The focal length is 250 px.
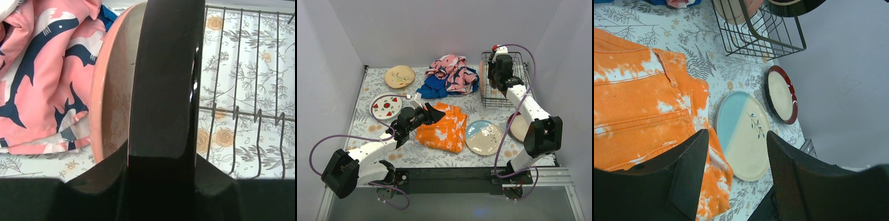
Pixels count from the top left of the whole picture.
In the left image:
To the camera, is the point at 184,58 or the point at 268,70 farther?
the point at 268,70

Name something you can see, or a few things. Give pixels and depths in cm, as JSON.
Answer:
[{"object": "pink plate", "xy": [113, 98], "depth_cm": 20.3}, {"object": "dark plate", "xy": [167, 63], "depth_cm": 8.7}]

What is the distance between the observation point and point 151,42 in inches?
3.59

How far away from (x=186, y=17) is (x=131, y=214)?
0.243 feet

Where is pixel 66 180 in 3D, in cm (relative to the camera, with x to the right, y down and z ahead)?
(-11.5, 10.0, 36.3)

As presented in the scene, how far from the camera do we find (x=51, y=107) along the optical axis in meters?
0.312

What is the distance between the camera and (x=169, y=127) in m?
0.084

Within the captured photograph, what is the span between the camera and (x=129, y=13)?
21.3 cm

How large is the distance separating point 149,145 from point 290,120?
37.2 cm

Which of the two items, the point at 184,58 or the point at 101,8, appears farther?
the point at 101,8

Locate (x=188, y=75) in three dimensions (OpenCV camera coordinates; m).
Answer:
(0.014, -0.012, 0.083)

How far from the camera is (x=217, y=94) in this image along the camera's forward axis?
0.394m

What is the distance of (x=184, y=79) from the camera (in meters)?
0.083

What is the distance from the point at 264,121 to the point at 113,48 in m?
0.290

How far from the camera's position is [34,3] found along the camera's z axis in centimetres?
32.1

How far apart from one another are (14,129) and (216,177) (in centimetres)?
28.6

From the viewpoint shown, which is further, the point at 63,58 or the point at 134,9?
the point at 63,58
